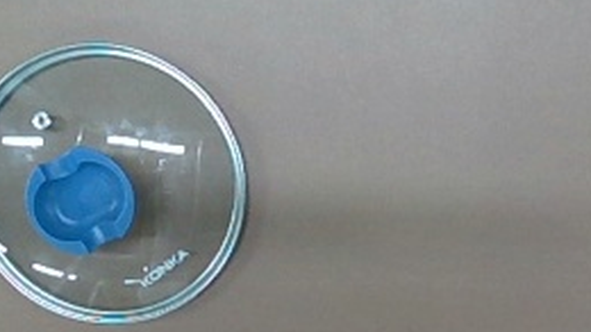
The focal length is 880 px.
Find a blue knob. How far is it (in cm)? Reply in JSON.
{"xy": [80, 194], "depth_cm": 49.4}
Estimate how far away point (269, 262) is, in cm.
55.3
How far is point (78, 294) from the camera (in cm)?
55.5
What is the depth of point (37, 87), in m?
0.525
